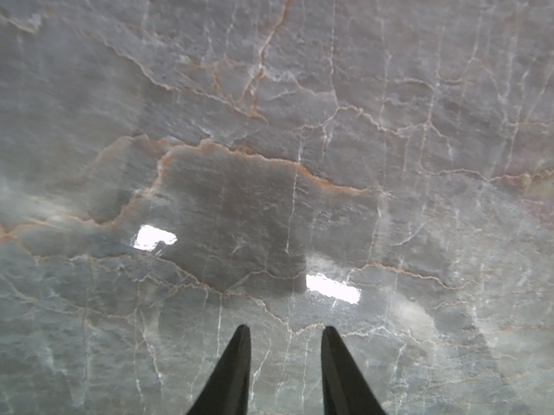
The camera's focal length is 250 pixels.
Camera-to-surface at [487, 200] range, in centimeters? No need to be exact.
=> 12 centimetres, roughly.
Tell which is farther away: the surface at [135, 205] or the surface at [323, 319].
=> The surface at [323, 319] is farther.
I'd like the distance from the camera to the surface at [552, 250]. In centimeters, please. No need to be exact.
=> Estimated at 13 centimetres.
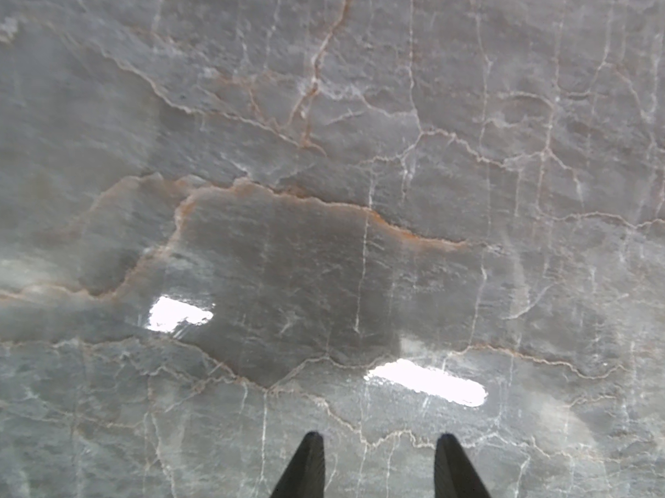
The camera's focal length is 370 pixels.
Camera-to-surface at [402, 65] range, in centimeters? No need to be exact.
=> 10 centimetres, roughly.
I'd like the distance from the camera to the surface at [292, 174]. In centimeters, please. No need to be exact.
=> Estimated at 10 centimetres.
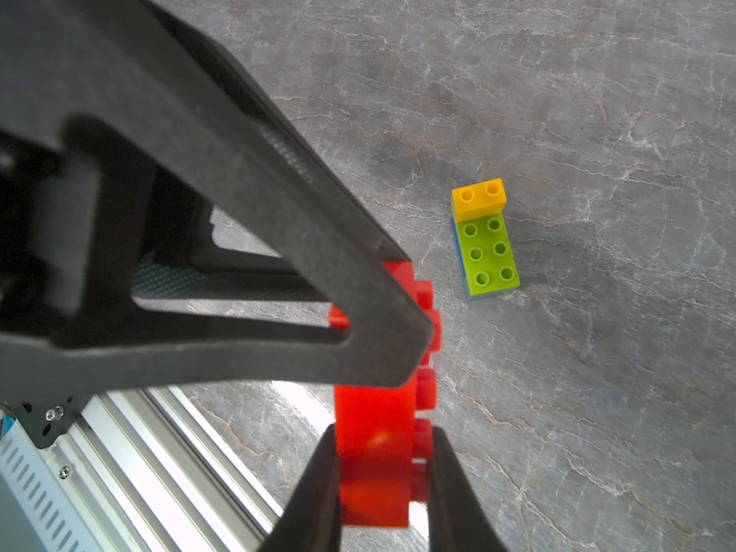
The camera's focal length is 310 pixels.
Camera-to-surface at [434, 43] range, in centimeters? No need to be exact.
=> 30 centimetres, roughly.
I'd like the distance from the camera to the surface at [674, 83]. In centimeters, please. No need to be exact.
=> Estimated at 24 centimetres.
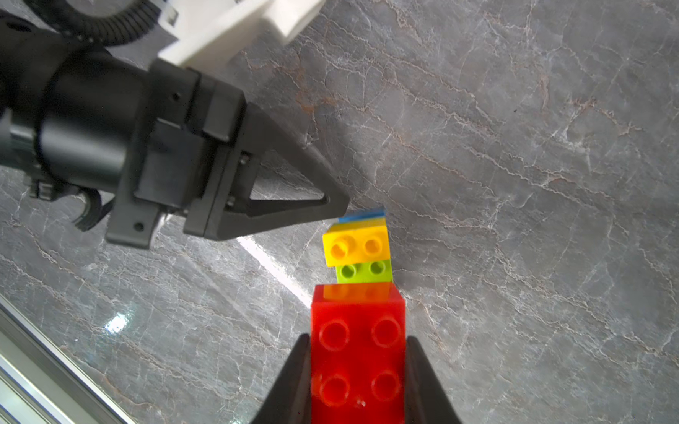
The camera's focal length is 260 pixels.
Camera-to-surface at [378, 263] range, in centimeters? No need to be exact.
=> 13 centimetres, roughly.
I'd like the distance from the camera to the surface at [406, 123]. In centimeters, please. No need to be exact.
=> Estimated at 18 centimetres.
